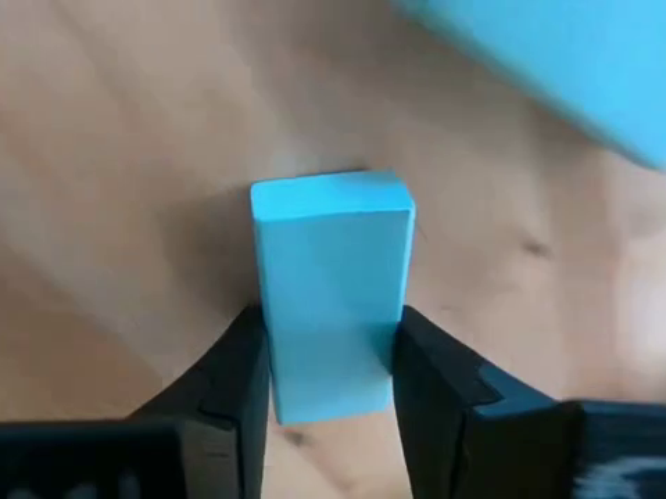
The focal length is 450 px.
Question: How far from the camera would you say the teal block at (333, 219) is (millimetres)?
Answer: 79 mm.

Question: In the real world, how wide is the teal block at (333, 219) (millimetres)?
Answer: 28 mm.

